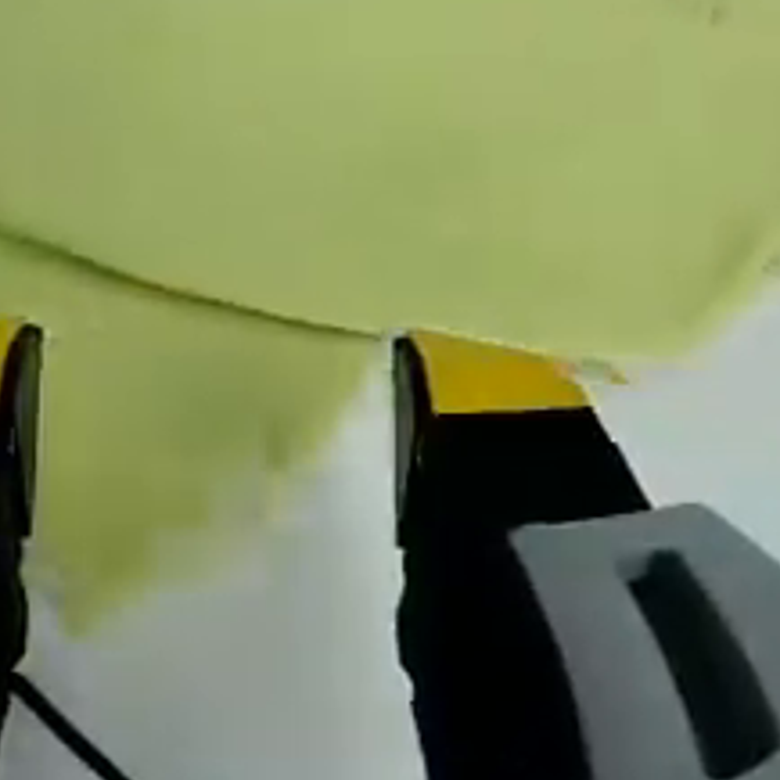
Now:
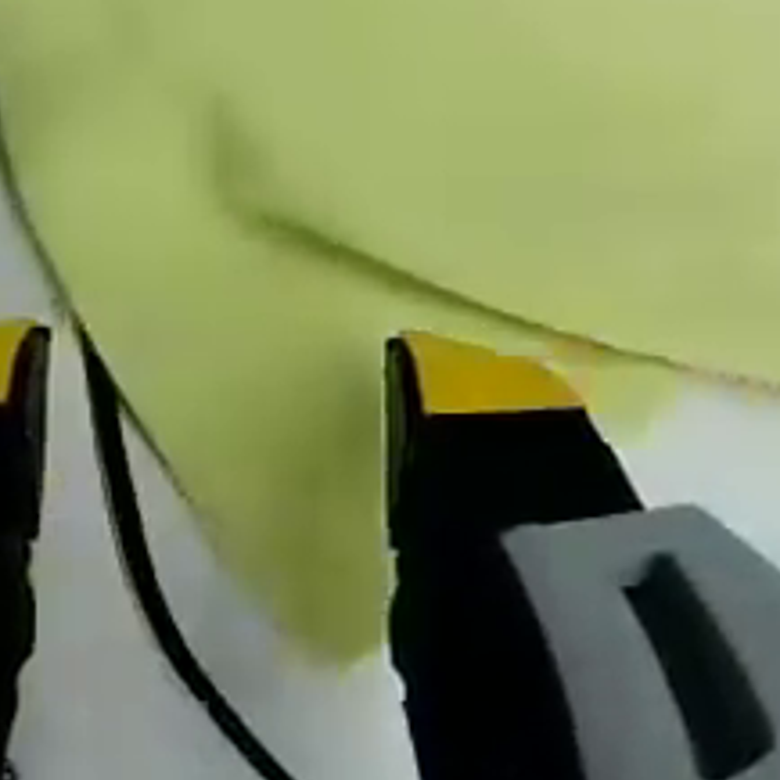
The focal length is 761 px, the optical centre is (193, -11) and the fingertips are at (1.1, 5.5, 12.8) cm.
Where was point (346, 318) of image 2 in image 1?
[135, 336]
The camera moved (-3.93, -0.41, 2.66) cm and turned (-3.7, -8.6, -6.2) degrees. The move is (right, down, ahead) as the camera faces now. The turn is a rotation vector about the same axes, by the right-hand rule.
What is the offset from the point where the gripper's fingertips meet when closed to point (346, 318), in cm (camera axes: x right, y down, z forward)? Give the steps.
Same point in image 1: (135, 336)
Lens distortion: too large to triangulate
Depth by eye: about 13.6 cm
Right of the camera: about 3.0 cm
Down from the camera: about 6.4 cm
Offset = (right, down, depth) - fingertips = (3.0, 6.4, 13.6) - (1.1, 5.5, 12.8) = (1.9, 0.9, 0.8) cm
Would the fingertips close on that exact spot? maybe
